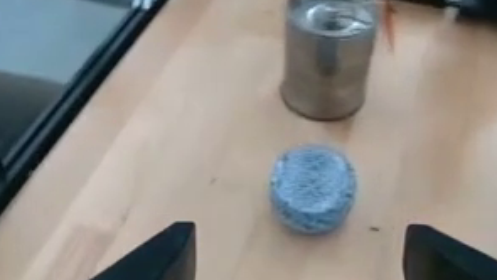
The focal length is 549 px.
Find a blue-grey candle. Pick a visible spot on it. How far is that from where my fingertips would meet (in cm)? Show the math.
Where the fingertips would meet: at (308, 246), depth ~ 10.9 cm
Blue-grey candle: at (312, 188), depth ~ 38.4 cm
Forward = object depth - fingertip depth = 38.4 - 10.9 = 27.5 cm
Right of the fingertips ~ 2.9 cm
Down from the fingertips ~ 0.6 cm
Straight-line distance = sqrt(forward**2 + right**2 + down**2) = sqrt(27.5**2 + 2.9**2 + 0.6**2) = 27.7 cm
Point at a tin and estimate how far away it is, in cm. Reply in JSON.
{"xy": [329, 53], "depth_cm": 42.7}
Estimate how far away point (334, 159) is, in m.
0.399
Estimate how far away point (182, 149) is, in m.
0.460
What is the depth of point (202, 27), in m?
0.568
